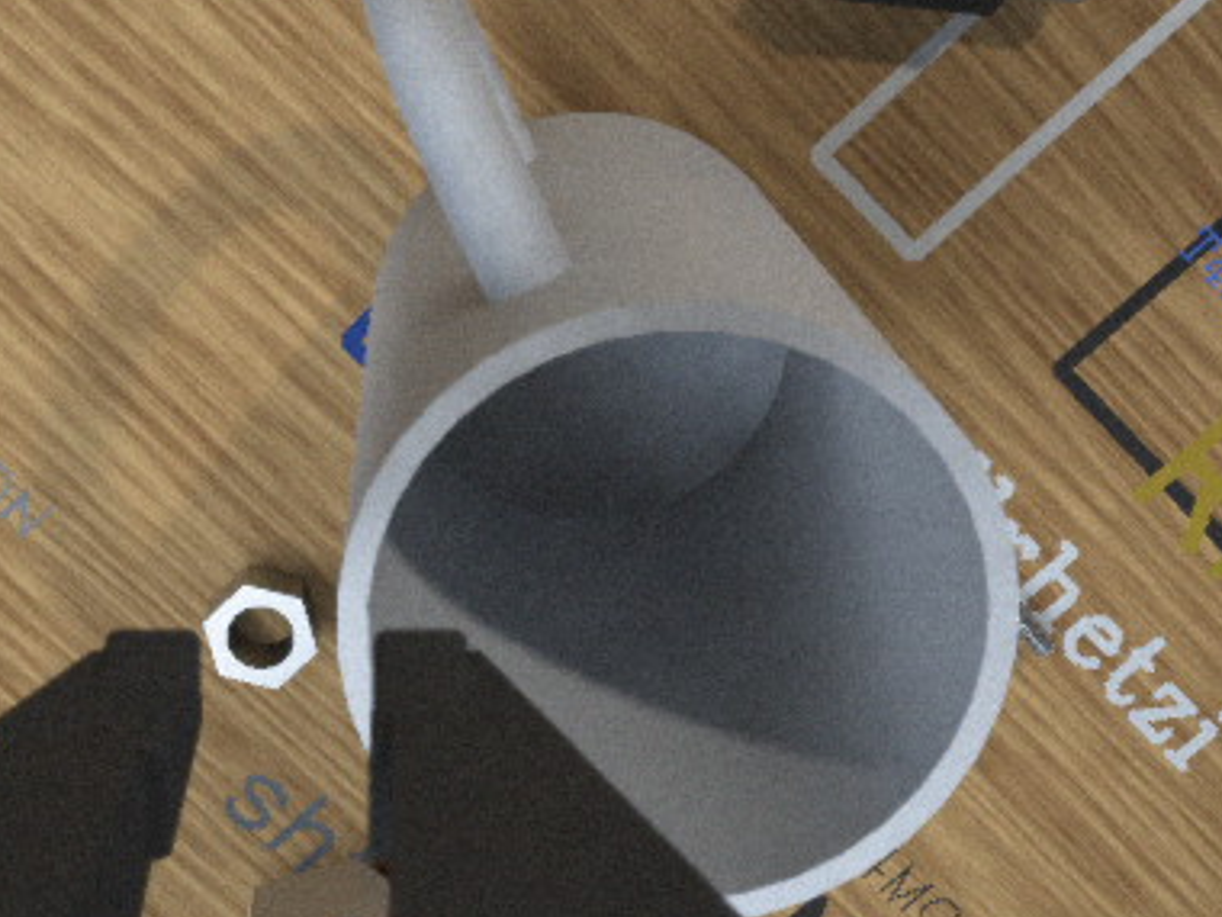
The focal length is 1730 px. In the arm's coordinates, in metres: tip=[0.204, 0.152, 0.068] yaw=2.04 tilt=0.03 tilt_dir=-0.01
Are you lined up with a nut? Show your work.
Nut: pixel (246, 651)
Going straight down, the gripper lands at: (352, 280)
Error right in the picture ≈ -0.016 m
Error up in the picture ≈ -0.060 m
Picture right, in the arm's axes = (cos(yaw), sin(yaw)) = (cos(2.04), sin(2.04)) = (-0.452, 0.892)
Picture up, in the arm's axes = (-sin(yaw), cos(yaw)) = (-0.892, -0.452)
Move = error right × picture right + error up × picture up = -0.016 × (-0.452, 0.892) + (-0.060) × (-0.892, -0.452) = (0.061, 0.013) m
Target = tip + move = (0.204, 0.152) + (0.061, 0.013) = (0.265, 0.165) m
Distance to move = √(0.061² + 0.013²) = 0.062 m
Lined up (within 0.02 m)? 0.062 ≥ 0.02, so no
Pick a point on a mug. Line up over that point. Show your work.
Mug: pixel (664, 477)
Going straight down, the gripper lands at: (352, 280)
Error right in the picture ≈ 0.049 m
Error up in the picture ≈ -0.031 m
Picture right, in the arm's axes = (cos(yaw), sin(yaw)) = (cos(2.04), sin(2.04)) = (-0.452, 0.892)
Picture up, in the arm's axes = (-sin(yaw), cos(yaw)) = (-0.892, -0.452)
Move = error right × picture right + error up × picture up = 0.049 × (-0.452, 0.892) + (-0.031) × (-0.892, -0.452) = (0.006, 0.058) m
Target = tip + move = (0.204, 0.152) + (0.006, 0.058) = (0.210, 0.210) m
Distance to move = √(0.006² + 0.058²) = 0.058 m
Already lined up (within 0.02 m)? 0.058 ≥ 0.02, so no
